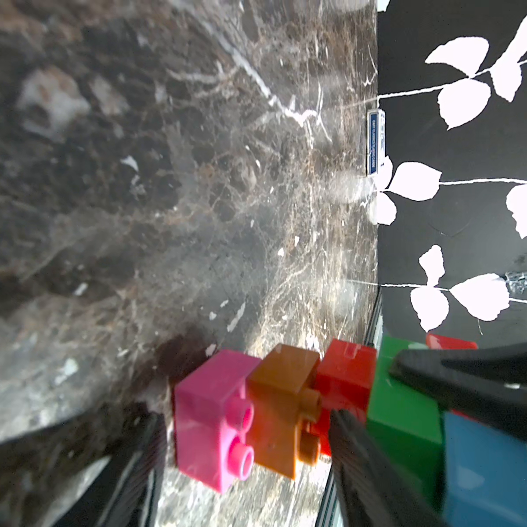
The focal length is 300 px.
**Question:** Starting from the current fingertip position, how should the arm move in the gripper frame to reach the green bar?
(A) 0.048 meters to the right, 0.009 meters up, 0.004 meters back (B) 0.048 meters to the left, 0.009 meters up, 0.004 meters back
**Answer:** A

